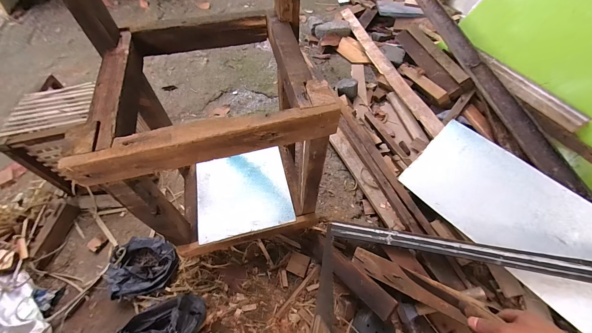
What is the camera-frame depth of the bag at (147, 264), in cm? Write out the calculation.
Edges: (107, 269), (177, 269)
True span across the view: about 21.4 cm
Apparent span = 177 - 107 = 70 px
Focal length: about 260 px
Depth = focal length * true span / apparent span = 260 * 21.4 / 70 = 79.5 cm
